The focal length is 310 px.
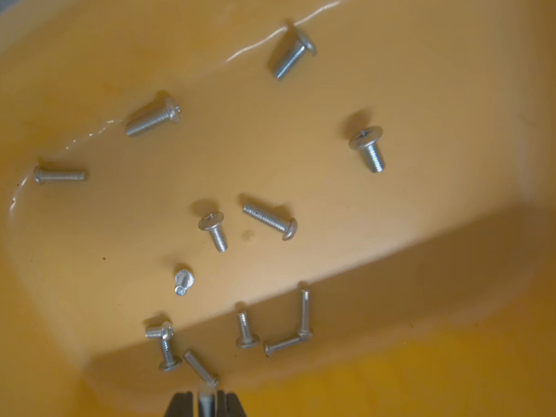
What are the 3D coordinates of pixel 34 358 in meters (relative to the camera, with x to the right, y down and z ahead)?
(-0.112, 0.065, 0.117)

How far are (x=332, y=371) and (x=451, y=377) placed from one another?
0.046m

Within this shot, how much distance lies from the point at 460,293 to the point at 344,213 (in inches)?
2.42

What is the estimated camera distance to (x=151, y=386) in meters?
0.149

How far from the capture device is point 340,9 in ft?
0.378

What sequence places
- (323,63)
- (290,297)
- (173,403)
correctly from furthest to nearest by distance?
(290,297), (323,63), (173,403)

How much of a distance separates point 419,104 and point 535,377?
0.103m

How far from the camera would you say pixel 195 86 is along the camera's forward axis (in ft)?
0.375

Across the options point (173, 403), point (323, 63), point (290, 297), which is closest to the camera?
point (173, 403)

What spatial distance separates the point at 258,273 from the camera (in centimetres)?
13.8

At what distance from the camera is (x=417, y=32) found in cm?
12.1

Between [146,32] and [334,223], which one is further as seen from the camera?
[334,223]

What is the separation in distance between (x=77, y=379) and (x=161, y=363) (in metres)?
0.045

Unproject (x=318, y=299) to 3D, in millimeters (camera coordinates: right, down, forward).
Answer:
(16, 39, 144)

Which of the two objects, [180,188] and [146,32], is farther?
[180,188]

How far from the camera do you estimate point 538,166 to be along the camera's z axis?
13.9 cm

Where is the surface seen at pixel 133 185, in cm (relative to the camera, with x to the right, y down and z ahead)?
(-6.1, -0.9, 12.1)

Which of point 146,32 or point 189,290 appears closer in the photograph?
point 146,32

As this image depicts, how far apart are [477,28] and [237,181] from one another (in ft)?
0.305

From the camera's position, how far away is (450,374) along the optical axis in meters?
0.143

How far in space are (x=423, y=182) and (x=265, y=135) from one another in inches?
2.50

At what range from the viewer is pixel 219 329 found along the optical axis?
14.3cm

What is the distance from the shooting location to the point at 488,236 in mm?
145
